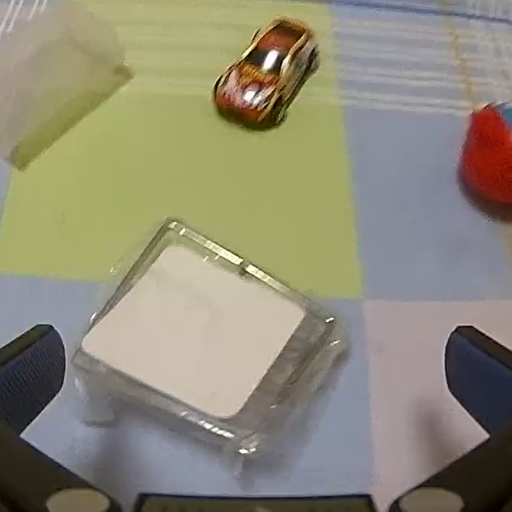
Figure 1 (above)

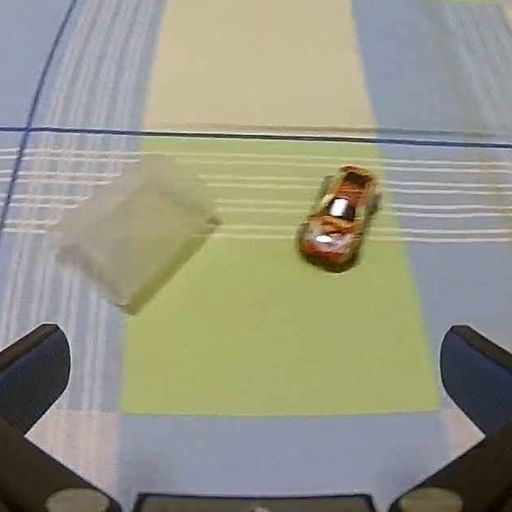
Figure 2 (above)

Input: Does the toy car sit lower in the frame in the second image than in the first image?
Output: yes
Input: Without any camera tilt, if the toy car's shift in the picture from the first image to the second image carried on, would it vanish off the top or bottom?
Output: bottom
